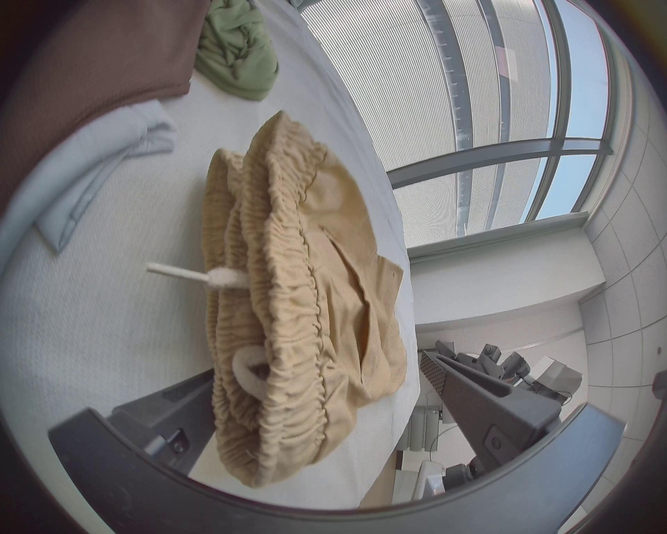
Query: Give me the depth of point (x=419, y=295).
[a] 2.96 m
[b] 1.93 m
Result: [b]
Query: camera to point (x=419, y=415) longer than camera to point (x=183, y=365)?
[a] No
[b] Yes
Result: [b]
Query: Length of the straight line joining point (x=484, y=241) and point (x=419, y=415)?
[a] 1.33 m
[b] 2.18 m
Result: [b]
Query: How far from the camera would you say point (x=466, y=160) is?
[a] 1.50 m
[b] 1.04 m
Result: [b]
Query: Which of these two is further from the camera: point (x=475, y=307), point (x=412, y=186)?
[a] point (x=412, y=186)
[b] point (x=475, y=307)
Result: [b]
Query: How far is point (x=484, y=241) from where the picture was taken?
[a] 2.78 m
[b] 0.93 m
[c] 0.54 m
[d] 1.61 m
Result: [d]
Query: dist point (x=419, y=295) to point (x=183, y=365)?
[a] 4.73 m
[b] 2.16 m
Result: [b]
